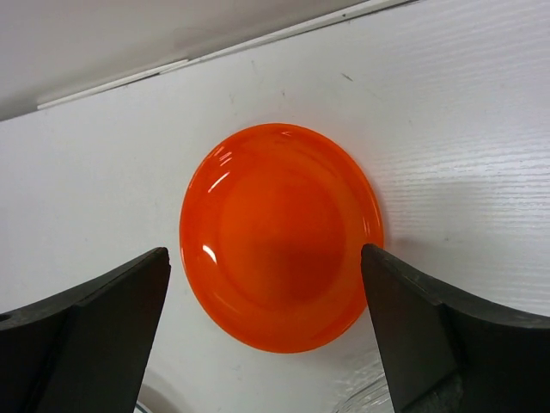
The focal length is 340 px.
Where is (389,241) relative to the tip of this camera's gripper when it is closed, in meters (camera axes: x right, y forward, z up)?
(0.074, 0.056, 0.000)

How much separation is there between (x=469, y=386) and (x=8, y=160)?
511 millimetres

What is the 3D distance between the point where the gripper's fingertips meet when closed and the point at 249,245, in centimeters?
9.9

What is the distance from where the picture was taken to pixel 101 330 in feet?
0.299

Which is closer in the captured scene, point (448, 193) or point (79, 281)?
point (448, 193)

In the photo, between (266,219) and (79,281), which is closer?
(266,219)

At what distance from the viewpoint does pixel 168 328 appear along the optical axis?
0.947ft

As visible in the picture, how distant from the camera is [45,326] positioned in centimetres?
7.0

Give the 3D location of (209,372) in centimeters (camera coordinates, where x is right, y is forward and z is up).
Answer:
(-5.4, 26.8, -13.0)

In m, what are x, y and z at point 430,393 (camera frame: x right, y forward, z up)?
(0.038, 0.082, -0.045)

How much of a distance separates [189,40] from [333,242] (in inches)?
7.43

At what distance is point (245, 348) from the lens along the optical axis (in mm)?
253

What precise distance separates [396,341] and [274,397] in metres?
0.170

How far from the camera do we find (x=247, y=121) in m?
0.252

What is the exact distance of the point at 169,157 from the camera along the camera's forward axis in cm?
28.7

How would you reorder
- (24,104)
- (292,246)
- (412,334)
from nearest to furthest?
1. (412,334)
2. (292,246)
3. (24,104)

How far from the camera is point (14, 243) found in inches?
15.94

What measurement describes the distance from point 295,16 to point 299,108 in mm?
62

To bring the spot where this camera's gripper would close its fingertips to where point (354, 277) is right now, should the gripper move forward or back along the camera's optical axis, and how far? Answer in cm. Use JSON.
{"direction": "forward", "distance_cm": 6.1}

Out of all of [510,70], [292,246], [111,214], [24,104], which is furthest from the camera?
[24,104]

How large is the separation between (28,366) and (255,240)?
183 millimetres

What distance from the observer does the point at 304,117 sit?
230 mm

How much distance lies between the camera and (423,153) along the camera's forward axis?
0.644 ft

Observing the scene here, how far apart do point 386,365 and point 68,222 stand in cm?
35.2

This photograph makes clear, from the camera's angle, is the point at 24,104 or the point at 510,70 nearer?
the point at 510,70

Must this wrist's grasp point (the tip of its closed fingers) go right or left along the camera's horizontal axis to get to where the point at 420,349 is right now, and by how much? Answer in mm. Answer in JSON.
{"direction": "right", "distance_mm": 43}

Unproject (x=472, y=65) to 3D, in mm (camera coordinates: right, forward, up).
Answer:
(108, 185, 79)
